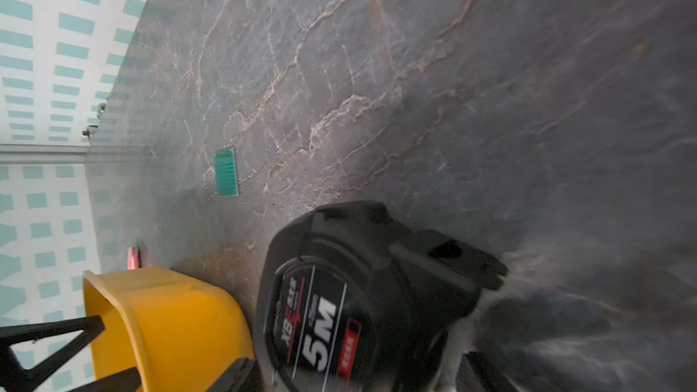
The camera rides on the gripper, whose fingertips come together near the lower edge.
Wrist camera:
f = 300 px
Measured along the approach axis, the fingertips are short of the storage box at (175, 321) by 2.8 in.
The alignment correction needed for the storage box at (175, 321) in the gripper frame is 4.3 in left and 2.0 in down.
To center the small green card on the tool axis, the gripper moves 3.7 in left and 0.6 in up.
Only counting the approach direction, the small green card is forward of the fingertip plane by 5.4 in.
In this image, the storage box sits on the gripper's left.
